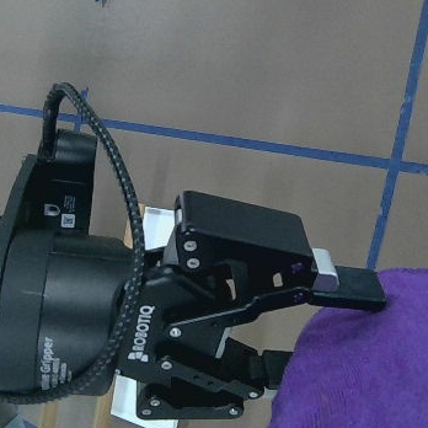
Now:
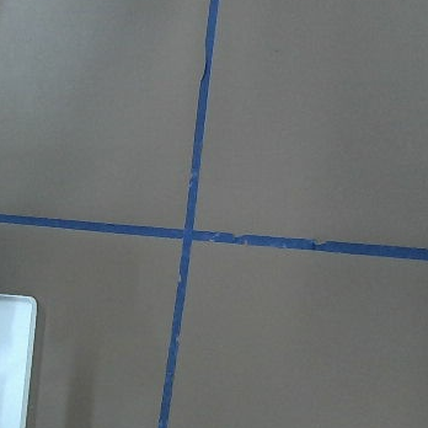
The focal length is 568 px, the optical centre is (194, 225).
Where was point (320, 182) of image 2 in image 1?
out of view
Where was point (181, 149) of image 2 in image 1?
[393, 71]
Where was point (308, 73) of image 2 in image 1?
out of view
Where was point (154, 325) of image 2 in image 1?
[346, 256]
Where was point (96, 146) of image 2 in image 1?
[289, 63]
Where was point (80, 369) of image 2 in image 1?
hidden
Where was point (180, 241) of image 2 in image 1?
[384, 171]
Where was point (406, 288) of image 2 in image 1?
out of view
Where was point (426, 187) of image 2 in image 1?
out of view
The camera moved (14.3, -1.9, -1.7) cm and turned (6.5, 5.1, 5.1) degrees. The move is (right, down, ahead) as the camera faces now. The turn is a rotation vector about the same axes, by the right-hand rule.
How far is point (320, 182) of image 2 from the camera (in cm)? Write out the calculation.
In image 1: out of view, so can't triangulate
Depth by eye ≈ 51.9 cm
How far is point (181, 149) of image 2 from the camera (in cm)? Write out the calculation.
In image 1: (393, 71)
Lens distortion: small
With the camera's turn undone = (393, 71) rotated by (-6.5, -5.1, -5.1) degrees = (323, 127)
Shift in x = 323 - 181 = 142 px
Pixels from centre = 323 - 194 = 129 px
Depth = (focal length · move right - pixels from centre · move ahead) / shift = (568 · 14.3 - 129 · (-1.7)) / 142 = (8122.4 - (-219.3)) / 142 = 8341.7 / 142 = 58.7 cm
